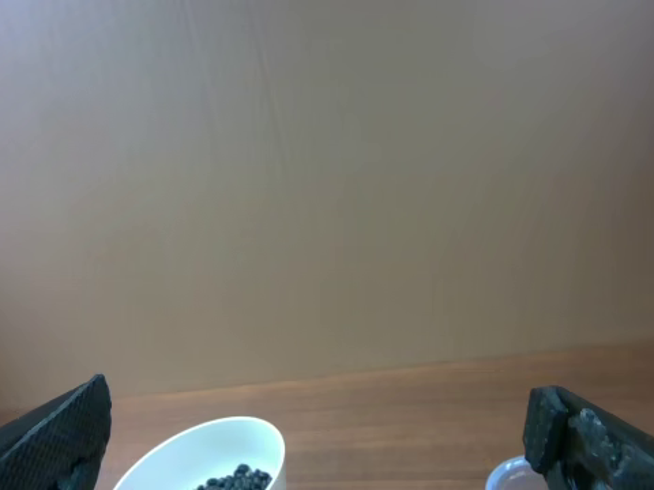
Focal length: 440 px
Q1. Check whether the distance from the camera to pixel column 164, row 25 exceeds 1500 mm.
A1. nope

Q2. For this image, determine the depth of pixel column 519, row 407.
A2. About 53.3 cm.

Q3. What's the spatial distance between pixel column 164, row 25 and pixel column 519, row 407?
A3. I'd say 70.2 cm.

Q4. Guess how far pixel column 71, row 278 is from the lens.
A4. 79.4 cm or so.

